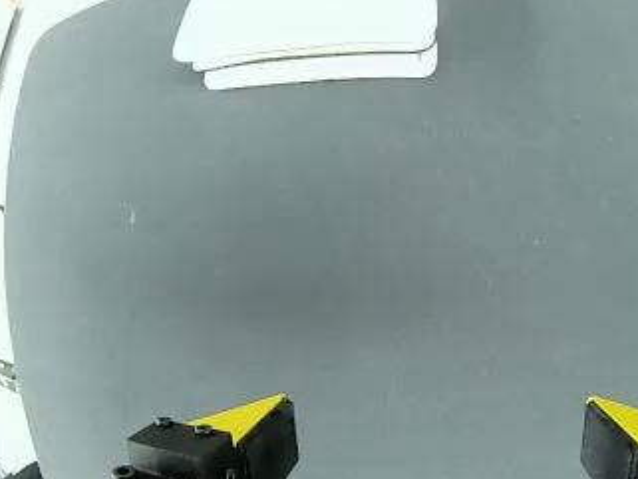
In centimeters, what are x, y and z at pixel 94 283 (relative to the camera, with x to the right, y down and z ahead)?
(-24.2, 4.1, 39.9)

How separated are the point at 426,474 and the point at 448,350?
0.112 m

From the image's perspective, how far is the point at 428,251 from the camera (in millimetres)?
305

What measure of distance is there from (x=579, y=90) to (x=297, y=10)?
22.6 cm

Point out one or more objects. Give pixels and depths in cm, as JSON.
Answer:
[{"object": "bag", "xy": [315, 14], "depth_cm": 26.5}]

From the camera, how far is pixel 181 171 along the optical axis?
1.202 ft

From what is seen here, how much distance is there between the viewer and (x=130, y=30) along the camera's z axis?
1.302ft

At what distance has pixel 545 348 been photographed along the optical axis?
27.9cm

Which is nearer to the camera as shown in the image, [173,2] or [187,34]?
[187,34]

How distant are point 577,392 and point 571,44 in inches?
11.42

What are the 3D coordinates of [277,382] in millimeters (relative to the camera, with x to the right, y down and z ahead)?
(-39, 117, 339)

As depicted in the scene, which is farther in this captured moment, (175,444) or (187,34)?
(187,34)

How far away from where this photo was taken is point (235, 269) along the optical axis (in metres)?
0.349

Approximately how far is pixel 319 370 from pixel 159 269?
0.172 m

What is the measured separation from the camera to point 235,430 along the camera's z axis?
0.302 feet

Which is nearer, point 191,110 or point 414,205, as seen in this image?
point 414,205

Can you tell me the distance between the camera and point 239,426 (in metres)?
0.094

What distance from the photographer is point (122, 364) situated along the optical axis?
0.389 m
